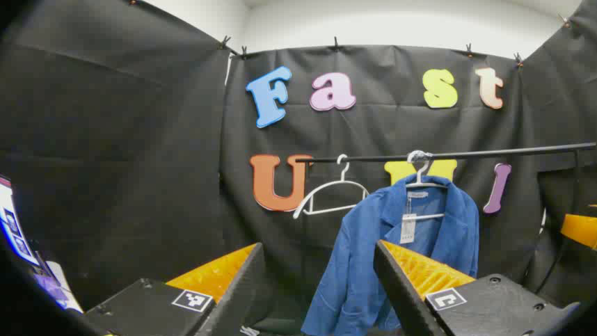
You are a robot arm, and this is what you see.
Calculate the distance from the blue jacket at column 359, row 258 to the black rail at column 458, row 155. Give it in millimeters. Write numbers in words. Three hundred thirty-seven millimetres
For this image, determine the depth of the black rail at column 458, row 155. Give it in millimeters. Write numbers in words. Three hundred eighty-six millimetres
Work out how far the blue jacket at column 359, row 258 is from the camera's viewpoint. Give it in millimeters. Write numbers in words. Four hundred fifty millimetres
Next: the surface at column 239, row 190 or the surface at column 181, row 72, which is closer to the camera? The surface at column 181, row 72
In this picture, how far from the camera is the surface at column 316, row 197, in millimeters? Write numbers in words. Nine hundred thirty-four millimetres
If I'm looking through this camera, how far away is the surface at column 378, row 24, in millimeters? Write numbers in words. One thousand one hundred eighty-six millimetres
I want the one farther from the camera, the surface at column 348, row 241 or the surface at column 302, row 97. The surface at column 302, row 97
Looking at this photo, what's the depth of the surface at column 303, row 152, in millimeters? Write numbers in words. Nine hundred sixty-three millimetres
